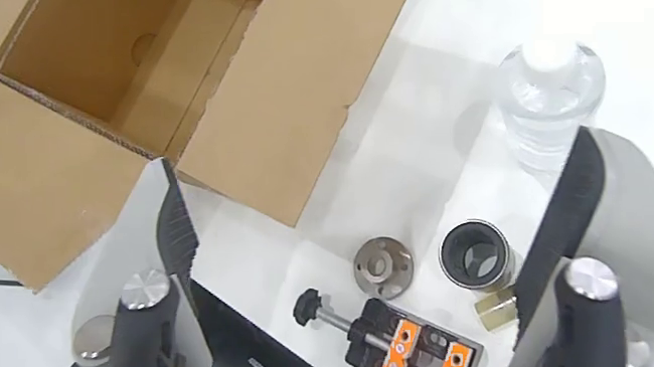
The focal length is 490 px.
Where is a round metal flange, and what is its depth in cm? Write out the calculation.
Pixel: (382, 265)
Edges: (383, 236), (383, 299)
Size in the image = 299 − 236 = 63 px
True size ≈ 5.3 cm
Distance from the camera = focal length × true size ÷ size in the image = 490 × 5.3 ÷ 63 = 41.2 cm
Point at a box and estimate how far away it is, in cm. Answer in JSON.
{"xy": [349, 31], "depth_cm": 33.6}
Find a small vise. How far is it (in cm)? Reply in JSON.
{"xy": [411, 358], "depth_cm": 39.0}
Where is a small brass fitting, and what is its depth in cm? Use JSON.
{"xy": [495, 310], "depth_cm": 38.2}
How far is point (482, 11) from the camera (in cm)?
49.3
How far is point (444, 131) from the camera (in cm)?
46.7
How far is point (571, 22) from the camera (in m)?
0.453
